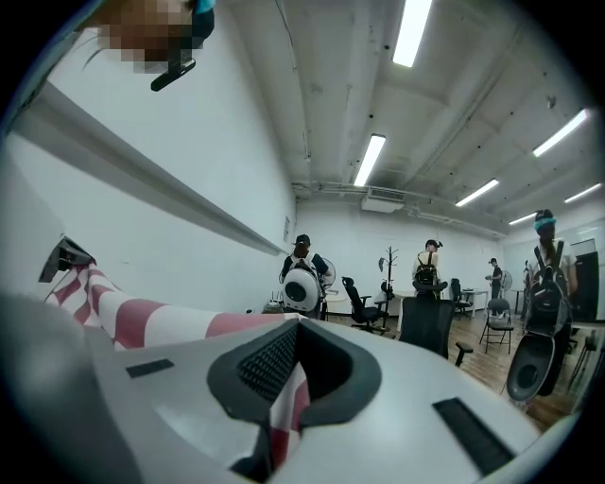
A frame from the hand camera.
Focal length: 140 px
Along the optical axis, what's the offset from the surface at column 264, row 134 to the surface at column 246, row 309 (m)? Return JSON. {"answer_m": 0.34}
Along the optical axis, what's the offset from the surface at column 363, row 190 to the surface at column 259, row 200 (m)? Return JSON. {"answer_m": -1.50}
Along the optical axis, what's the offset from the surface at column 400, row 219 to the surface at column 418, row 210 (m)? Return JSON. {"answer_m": -0.51}
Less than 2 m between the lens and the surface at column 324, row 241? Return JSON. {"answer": false}
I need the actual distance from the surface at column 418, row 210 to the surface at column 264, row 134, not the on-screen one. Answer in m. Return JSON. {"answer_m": 3.78}
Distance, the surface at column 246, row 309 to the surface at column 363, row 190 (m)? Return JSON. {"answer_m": 3.48}
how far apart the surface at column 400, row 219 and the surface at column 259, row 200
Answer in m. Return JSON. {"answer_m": 3.75}
